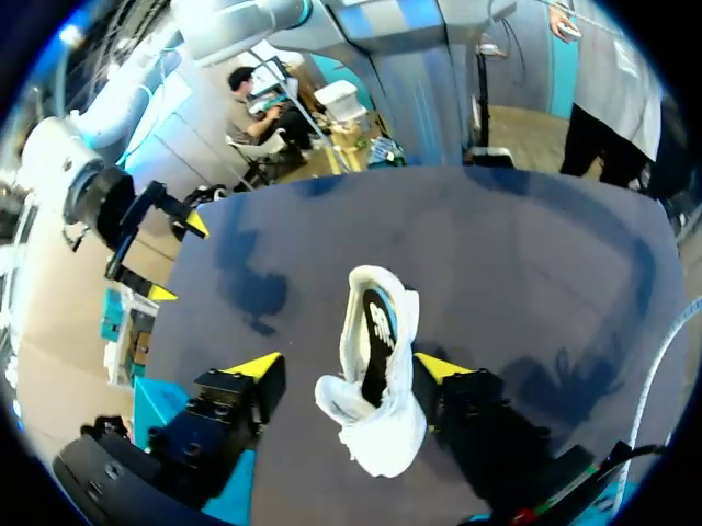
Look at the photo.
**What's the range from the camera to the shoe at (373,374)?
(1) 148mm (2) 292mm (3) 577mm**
2

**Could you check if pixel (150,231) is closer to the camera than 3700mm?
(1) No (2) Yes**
2

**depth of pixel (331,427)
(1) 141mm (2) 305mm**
2

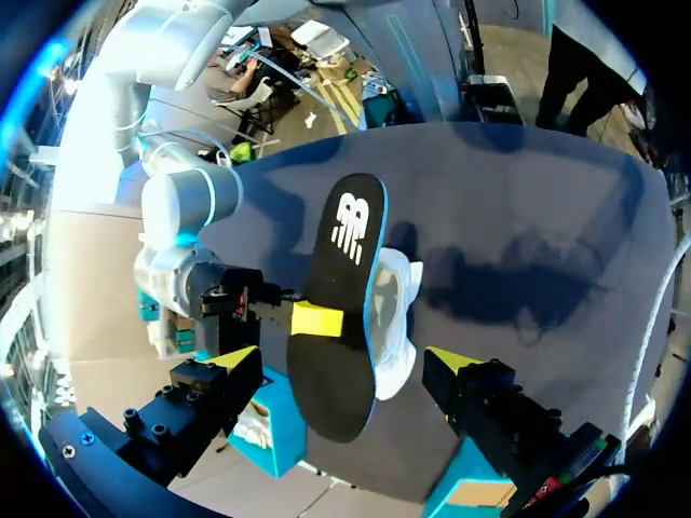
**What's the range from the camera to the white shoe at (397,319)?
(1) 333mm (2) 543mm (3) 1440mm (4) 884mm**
1

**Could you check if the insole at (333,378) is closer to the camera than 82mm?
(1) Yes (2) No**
2

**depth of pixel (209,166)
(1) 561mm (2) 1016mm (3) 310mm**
3

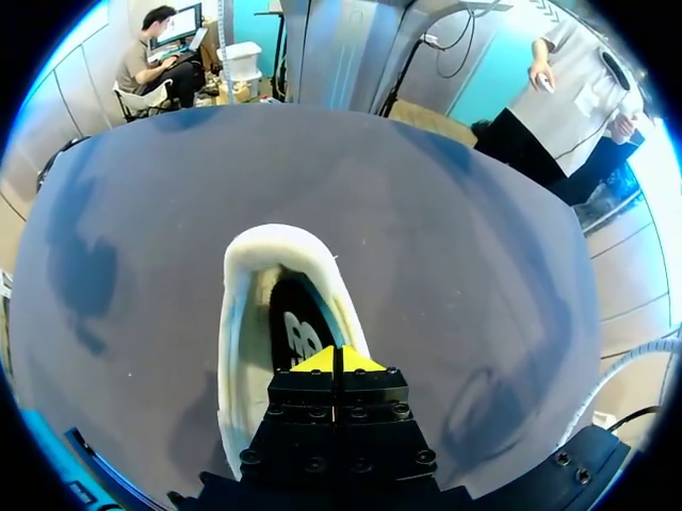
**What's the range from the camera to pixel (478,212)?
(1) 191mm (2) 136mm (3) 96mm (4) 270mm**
4

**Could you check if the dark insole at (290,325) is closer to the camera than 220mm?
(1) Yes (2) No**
1

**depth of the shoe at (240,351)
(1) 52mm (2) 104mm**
2

